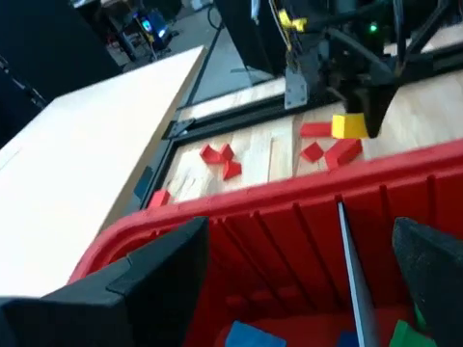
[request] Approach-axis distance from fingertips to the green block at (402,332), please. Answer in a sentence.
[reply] The along-axis distance from the fingertips to the green block at (402,332) works out to 13.6 centimetres.
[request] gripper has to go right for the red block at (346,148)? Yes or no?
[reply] Yes.
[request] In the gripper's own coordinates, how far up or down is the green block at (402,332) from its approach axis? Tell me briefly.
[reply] It's 19.1 centimetres down.
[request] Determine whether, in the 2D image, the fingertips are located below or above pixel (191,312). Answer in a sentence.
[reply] In the 2D image, the fingertips are above pixel (191,312).
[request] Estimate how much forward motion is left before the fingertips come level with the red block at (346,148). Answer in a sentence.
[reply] Depth-wise, along the approach, the red block at (346,148) lies in front of the fingers by 40.5 centimetres.
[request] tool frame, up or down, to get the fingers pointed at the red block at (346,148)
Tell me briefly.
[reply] Move the gripper down.
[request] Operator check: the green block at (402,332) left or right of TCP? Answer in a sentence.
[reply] From the hand's current position, the green block at (402,332) is to the right.
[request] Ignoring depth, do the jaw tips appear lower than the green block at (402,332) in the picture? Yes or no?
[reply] No.
